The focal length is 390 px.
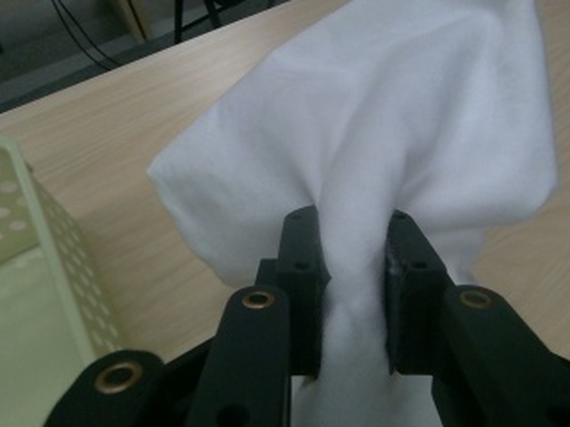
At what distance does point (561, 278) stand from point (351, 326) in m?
0.234

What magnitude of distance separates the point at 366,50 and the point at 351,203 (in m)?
0.067

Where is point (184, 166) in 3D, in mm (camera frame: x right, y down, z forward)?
(-35, -17, 138)

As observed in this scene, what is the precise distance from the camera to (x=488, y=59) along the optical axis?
119 millimetres

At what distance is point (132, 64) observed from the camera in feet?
1.256

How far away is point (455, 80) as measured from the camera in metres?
0.114

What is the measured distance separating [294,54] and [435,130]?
0.194ft

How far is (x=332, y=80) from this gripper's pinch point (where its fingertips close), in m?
0.053

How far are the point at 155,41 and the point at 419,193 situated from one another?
5.338 ft

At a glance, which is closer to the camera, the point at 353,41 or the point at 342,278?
the point at 342,278

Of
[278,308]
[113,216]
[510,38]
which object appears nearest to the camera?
[278,308]

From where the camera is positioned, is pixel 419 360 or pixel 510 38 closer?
pixel 419 360

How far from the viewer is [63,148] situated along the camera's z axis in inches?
13.08

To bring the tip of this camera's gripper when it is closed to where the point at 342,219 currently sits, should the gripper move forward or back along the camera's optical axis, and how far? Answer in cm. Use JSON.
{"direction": "back", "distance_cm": 2.2}

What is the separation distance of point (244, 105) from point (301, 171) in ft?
0.114

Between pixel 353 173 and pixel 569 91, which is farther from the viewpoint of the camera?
pixel 569 91

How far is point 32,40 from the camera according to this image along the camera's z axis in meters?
1.544

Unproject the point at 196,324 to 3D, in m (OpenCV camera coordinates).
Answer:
(-0.055, 0.070, 0.248)

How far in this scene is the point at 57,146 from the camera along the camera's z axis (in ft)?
1.094

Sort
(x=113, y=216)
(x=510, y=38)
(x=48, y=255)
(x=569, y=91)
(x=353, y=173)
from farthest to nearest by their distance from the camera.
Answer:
(x=569, y=91) > (x=113, y=216) > (x=48, y=255) > (x=510, y=38) > (x=353, y=173)

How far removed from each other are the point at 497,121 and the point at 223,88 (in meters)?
0.288

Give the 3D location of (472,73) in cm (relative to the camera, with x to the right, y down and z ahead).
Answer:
(5.9, -4.4, 11.7)

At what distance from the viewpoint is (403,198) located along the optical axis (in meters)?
0.108

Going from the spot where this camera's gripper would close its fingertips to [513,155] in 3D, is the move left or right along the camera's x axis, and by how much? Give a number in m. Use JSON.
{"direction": "right", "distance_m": 0.049}

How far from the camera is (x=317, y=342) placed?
3.19 inches

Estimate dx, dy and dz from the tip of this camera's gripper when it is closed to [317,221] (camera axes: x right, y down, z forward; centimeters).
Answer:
(-0.8, -0.5, -1.3)

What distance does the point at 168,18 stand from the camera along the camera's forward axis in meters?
1.564
